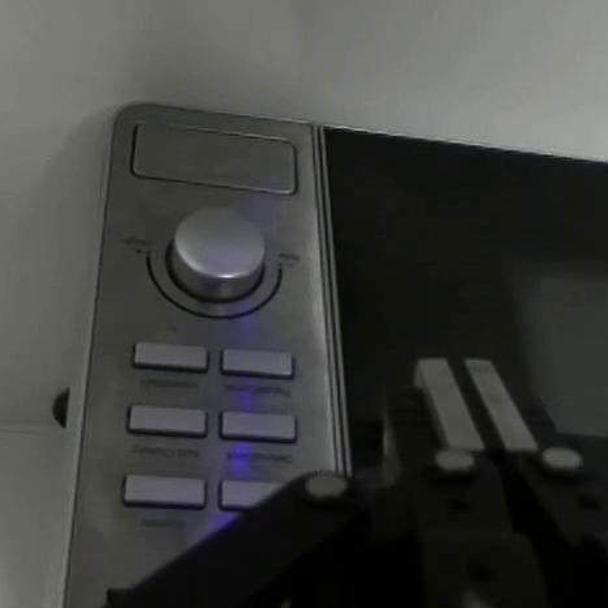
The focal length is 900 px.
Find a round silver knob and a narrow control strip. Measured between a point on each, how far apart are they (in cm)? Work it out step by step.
Round silver knob: at (220, 251), depth: about 28.5 cm
Narrow control strip: at (208, 456), depth: about 25.8 cm
Gap across the image: about 6.1 cm
Depth gap = 28.5 - 25.8 = 2.7 cm
Straight-line distance = sqrt(gap across the image^2 + depth gap^2) = sqrt(6.1^2 + 2.7^2) = 6.7 cm
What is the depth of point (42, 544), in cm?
53.2
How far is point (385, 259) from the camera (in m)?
0.314
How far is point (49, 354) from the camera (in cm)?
49.4
